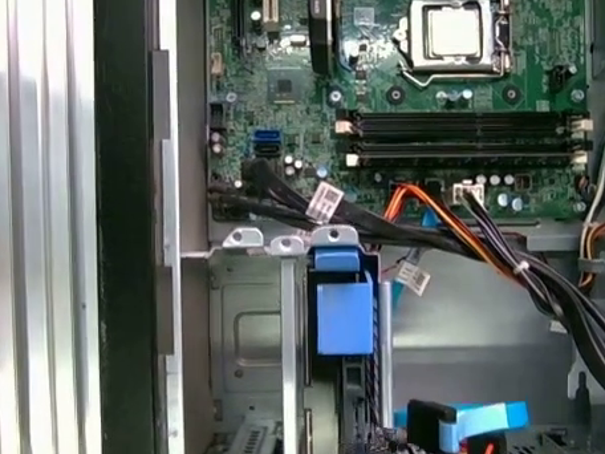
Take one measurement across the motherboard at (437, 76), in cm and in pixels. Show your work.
True span ≈ 24.2 cm
Opposite edges: (210, 76), (585, 76)
Apparent span = 585 - 210 = 375 px
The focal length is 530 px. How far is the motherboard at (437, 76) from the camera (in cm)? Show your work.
Depth = focal length * true span / apparent span = 530 * 24.2 / 375 = 34.2 cm
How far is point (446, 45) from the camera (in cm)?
33.3
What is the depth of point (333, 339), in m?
0.197
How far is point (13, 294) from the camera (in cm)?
35.2
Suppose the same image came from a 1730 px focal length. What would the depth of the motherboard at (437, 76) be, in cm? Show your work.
Depth = focal length * true span / apparent span = 1730 * 24.2 / 375 = 111.6 cm
